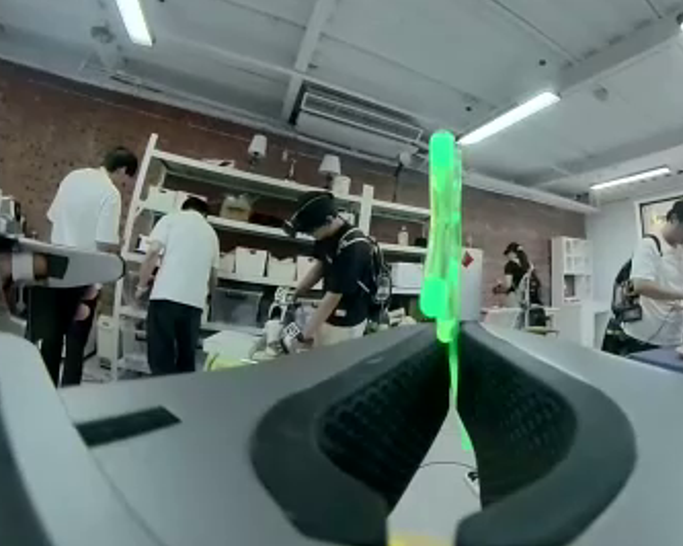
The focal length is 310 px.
i need the depth for the surface at 608,198
Answer in metres.
Answer: 4.10
The surface at 353,333 — depth (metres)?
Answer: 1.88
Which one's nearer, the surface at 386,159 or the surface at 353,21?
Answer: surface at 353,21
